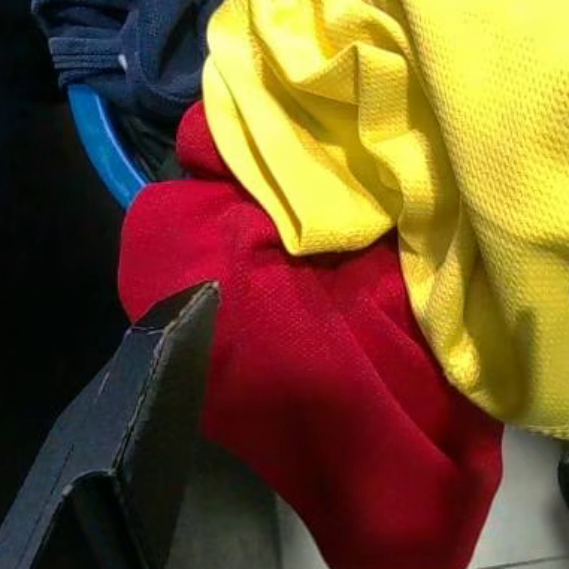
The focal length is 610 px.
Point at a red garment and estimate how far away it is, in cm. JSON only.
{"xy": [332, 398], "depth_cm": 17.3}
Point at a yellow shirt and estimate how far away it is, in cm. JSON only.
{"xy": [530, 76], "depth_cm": 12.7}
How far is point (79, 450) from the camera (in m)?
0.070
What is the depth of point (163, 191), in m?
0.205
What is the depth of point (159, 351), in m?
0.084
